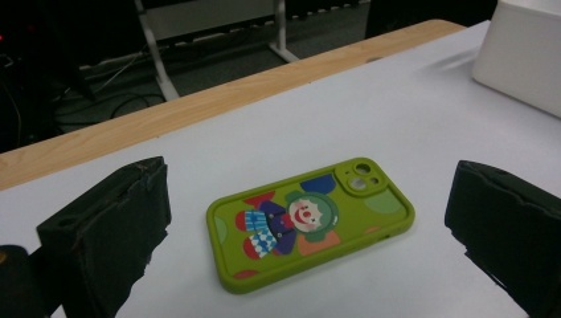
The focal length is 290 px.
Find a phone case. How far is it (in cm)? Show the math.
Position in the image: (287, 225)
Endpoints: (213, 252), (398, 190)
Span in pixels = √((398 − 213)² + (252 − 190)²) = 195 px
Real span ≈ 14.9 cm
Distance = focal length × real span / span in pixels = 290 × 14.9 / 195 = 22.2 cm
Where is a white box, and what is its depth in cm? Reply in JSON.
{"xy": [516, 68], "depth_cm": 32.0}
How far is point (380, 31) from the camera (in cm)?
145.5
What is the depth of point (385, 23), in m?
1.415
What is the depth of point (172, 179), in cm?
26.1
